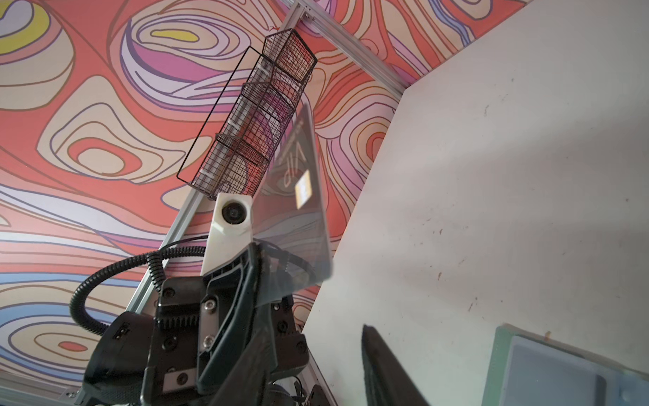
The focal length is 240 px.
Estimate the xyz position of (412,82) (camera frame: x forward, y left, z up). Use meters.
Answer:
(0.736, -0.264, 0.344)

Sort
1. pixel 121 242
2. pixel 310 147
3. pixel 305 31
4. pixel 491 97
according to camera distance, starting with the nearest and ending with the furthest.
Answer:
pixel 310 147 < pixel 491 97 < pixel 121 242 < pixel 305 31

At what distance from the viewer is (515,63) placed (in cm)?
39.0

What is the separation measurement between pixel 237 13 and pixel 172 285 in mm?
688

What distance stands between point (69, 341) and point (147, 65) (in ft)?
1.935

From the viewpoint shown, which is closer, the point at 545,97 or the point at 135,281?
the point at 545,97

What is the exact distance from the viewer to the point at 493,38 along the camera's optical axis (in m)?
0.468

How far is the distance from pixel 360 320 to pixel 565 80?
424mm

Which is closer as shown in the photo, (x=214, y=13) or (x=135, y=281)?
(x=135, y=281)

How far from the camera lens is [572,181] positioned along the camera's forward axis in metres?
0.250

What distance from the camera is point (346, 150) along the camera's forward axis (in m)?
0.708

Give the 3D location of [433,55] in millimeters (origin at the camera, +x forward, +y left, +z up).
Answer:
(633, -282, 359)

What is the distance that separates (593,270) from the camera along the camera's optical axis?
0.208 m

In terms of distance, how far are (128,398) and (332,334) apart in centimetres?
36.0

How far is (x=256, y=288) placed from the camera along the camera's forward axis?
0.374 ft

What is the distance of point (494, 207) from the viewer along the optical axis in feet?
1.006

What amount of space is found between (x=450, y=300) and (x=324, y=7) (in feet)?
2.398

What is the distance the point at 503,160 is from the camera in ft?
1.073

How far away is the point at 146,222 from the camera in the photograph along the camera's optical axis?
52.0cm

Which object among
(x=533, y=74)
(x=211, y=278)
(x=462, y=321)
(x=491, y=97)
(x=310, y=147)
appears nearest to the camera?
(x=310, y=147)

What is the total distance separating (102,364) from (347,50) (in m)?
0.794

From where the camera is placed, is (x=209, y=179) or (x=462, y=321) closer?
(x=462, y=321)

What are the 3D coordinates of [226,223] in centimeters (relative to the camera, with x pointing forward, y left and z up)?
(20.2, 8.6, -1.7)
